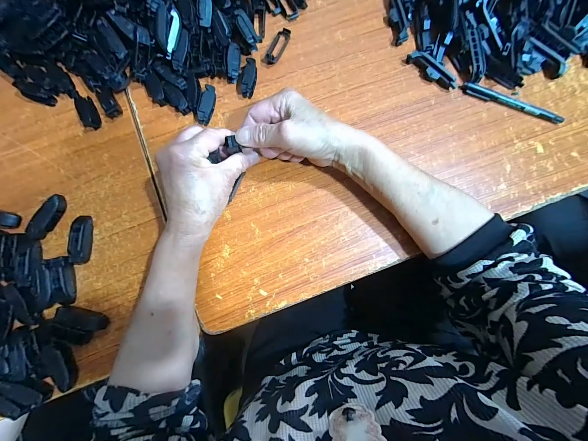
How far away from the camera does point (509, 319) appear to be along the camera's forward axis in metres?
0.222

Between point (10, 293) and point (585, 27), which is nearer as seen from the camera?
point (10, 293)

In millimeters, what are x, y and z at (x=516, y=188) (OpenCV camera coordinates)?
(291, -42, 336)

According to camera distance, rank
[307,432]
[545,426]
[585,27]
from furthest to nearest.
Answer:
1. [585,27]
2. [307,432]
3. [545,426]

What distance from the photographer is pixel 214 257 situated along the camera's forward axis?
1.025 ft

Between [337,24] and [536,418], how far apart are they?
463 millimetres

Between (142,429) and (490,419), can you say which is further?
(142,429)

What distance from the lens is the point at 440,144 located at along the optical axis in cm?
34.3

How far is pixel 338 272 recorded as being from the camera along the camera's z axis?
314 millimetres

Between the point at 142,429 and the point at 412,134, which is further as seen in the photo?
the point at 412,134

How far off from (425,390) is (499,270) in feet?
0.438

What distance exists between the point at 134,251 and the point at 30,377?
16.6 centimetres

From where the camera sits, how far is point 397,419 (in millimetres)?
201

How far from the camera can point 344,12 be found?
0.368 m

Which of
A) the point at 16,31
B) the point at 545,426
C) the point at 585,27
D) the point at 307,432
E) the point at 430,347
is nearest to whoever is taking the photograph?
the point at 545,426

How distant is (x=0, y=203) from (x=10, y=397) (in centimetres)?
23.1

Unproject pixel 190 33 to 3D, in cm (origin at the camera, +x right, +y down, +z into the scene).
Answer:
(-12.7, -23.1, 31.7)

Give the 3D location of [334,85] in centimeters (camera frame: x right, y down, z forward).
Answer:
(5.5, -18.4, 35.2)

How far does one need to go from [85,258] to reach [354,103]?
0.392 metres

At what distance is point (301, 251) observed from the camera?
0.317 m

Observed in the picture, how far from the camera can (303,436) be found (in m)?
0.214

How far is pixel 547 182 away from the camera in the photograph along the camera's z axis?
338 mm

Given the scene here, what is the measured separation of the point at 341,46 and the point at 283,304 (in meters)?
0.357
